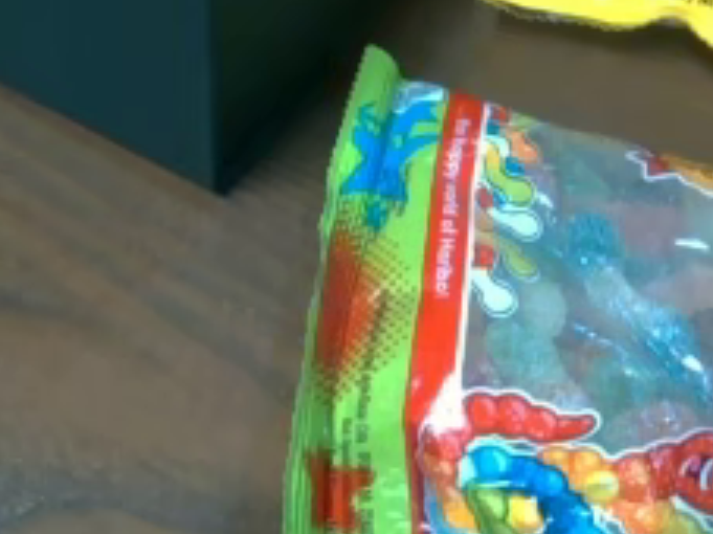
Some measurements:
Operator: distance from camera to the spot at pixel (168, 130)?
A: 0.060 metres B: 0.229 metres C: 0.448 metres D: 0.117 metres
Robot: B
Operator: Report the depth difference of the spot at pixel (566, 32) with respect to the Haribo bag near (695, 428).
A: 0.094 metres B: 0.044 metres
Robot: A
Operator: Let me know the depth of the spot at pixel (296, 331).
A: 0.104 metres B: 0.222 metres C: 0.325 metres D: 0.152 metres
Robot: B
